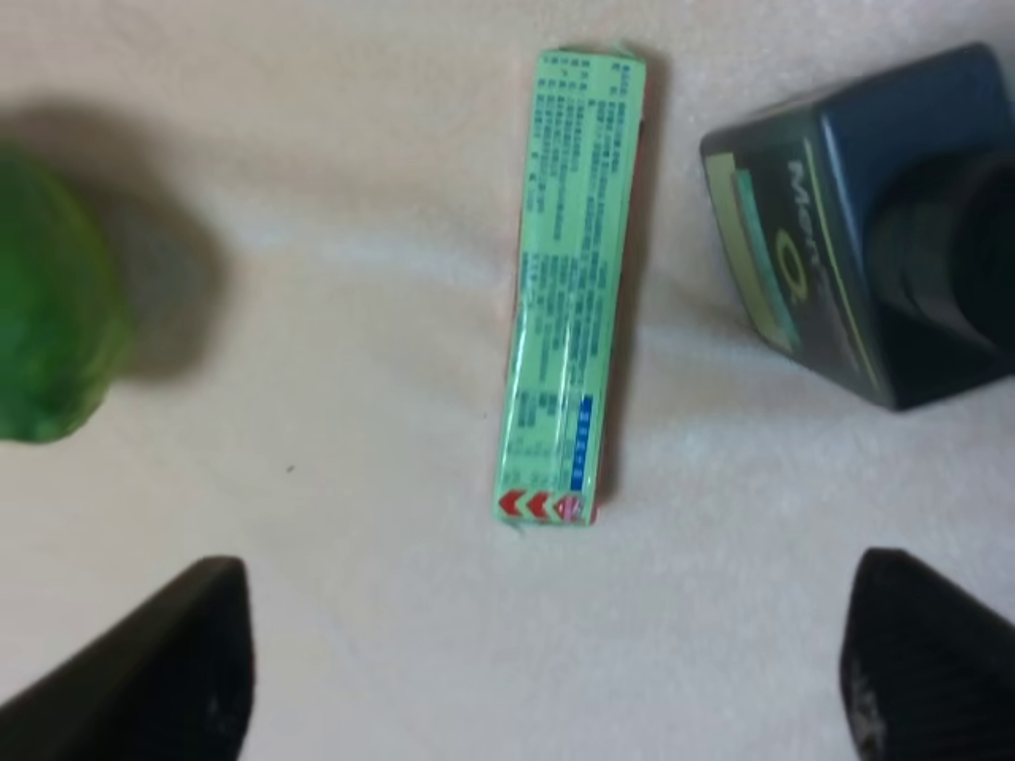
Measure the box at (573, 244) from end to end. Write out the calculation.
Real span ≈ 12.6 cm
Endpoints: (546, 524), (592, 53)
Span in the image = √((592 - 546)² + (524 - 53)²) = 473 px
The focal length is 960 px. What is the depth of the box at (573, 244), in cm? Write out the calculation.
Depth = focal length · real span / span in the image = 960 · 12.6 / 473 = 25.6 cm
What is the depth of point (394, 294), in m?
0.272
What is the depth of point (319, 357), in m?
0.275
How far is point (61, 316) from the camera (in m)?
0.222
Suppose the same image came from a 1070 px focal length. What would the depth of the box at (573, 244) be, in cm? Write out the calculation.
Depth = focal length · real span / span in the image = 1070 · 12.6 / 473 = 28.5 cm
